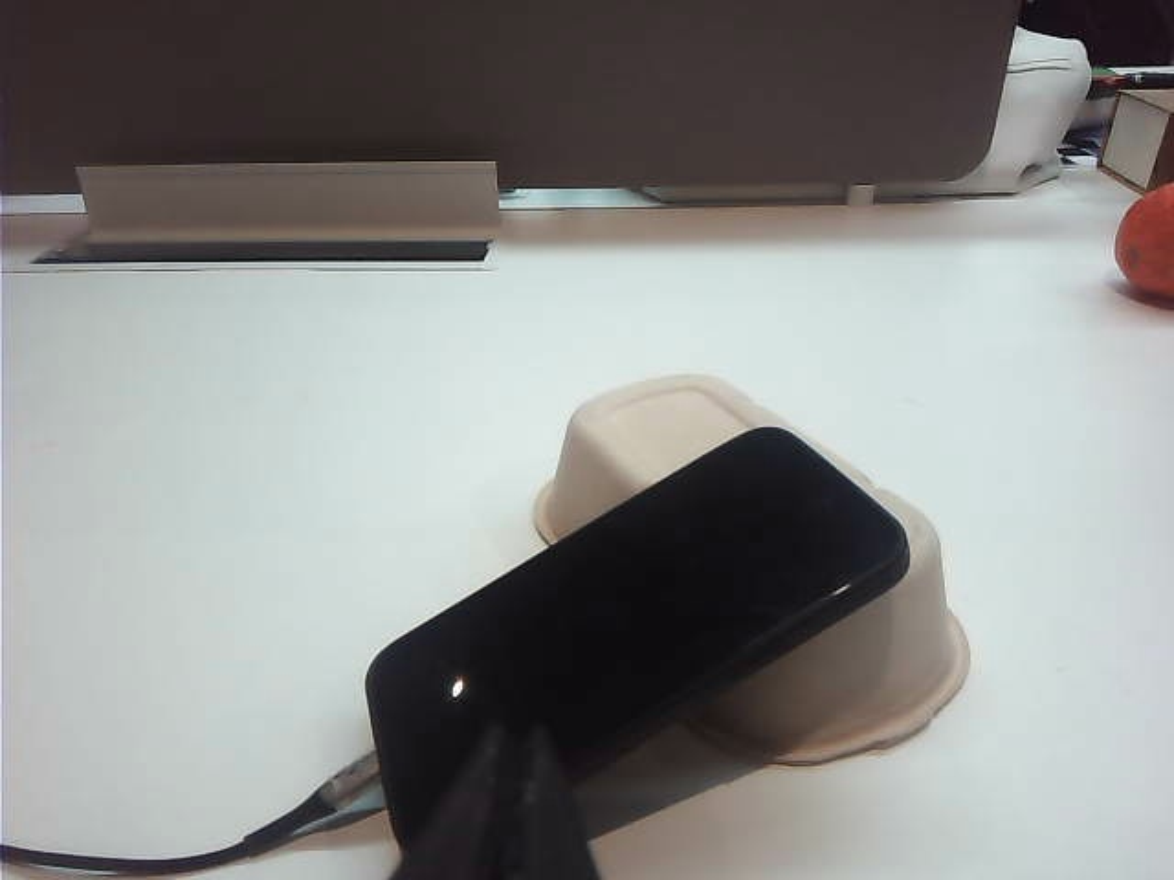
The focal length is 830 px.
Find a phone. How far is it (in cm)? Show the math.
Pixel: (756, 545)
Edges: (382, 773), (855, 488)
Span in pixels = √((855 − 382)² + (773 − 488)²) = 552 px
Real span ≈ 16.2 cm
Depth = focal length × real span / span in pixels = 830 × 16.2 / 552 = 24.4 cm
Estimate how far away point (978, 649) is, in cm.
30.2
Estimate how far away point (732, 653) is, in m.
0.229
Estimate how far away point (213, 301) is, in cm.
60.4
